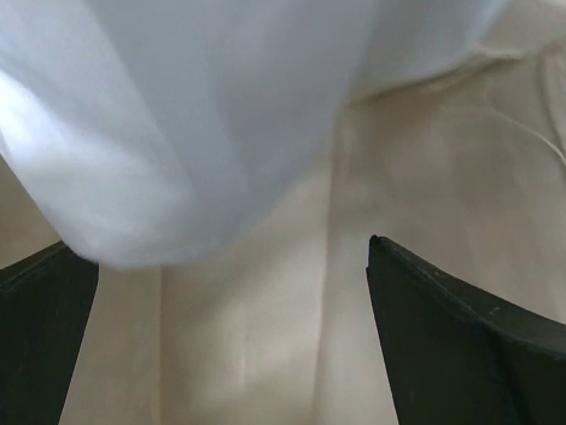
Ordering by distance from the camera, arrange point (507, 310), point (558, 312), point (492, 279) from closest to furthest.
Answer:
point (507, 310)
point (558, 312)
point (492, 279)

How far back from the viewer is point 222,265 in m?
0.337

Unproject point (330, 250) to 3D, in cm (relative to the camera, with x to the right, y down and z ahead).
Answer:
(3.3, 2.7, 34.4)

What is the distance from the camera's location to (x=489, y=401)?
2.99 inches

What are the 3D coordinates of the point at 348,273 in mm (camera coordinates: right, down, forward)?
(44, 41, 328)

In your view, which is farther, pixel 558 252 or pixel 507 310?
pixel 558 252

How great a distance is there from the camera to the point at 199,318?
33.7 centimetres

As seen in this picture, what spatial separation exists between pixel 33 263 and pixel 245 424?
27.4 centimetres

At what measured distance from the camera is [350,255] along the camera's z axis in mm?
327

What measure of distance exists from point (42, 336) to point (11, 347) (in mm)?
14

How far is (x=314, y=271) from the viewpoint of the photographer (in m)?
0.344

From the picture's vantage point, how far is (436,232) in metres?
0.236

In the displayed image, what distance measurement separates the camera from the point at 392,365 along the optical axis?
0.125 meters

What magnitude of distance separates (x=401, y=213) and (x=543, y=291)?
0.122 m

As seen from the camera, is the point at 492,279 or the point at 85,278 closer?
the point at 85,278

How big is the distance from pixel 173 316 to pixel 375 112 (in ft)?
0.644

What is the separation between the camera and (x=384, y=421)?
298mm
